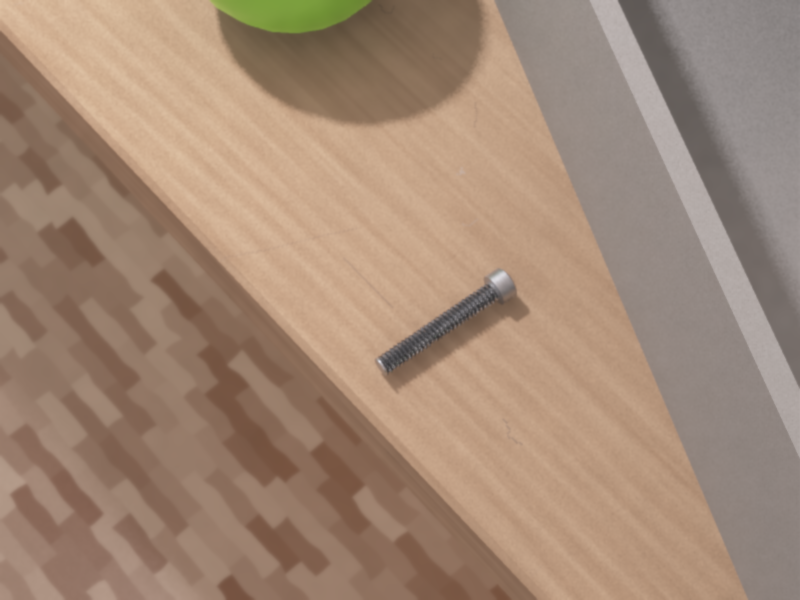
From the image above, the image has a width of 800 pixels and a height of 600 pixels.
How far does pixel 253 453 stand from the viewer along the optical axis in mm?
1098

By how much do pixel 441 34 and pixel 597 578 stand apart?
0.172m

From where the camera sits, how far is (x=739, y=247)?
386 mm

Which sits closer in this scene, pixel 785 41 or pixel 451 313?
pixel 451 313

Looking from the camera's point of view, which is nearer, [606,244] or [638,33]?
[606,244]

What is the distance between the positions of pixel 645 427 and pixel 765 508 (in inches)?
2.24

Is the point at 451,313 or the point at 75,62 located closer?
the point at 451,313

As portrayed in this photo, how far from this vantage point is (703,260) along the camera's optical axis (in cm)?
30.8

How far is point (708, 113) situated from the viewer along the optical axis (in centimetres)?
40.4

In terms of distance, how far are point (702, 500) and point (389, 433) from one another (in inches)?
3.32

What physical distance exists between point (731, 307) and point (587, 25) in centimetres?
8.5

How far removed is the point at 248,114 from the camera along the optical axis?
16.09 inches

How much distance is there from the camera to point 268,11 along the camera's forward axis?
1.267 ft

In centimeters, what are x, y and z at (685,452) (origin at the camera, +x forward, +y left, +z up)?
(36.5, -7.6, -4.1)

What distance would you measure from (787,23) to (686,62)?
3.5 cm

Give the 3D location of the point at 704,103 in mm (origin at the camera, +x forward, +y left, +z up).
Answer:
(405, -90, 58)

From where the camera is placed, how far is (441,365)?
376mm

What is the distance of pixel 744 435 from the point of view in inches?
12.42

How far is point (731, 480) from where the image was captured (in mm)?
334

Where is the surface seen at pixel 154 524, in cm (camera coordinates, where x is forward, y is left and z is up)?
(107.5, 19.3, -17.6)

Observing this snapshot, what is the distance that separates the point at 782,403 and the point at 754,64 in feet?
0.503
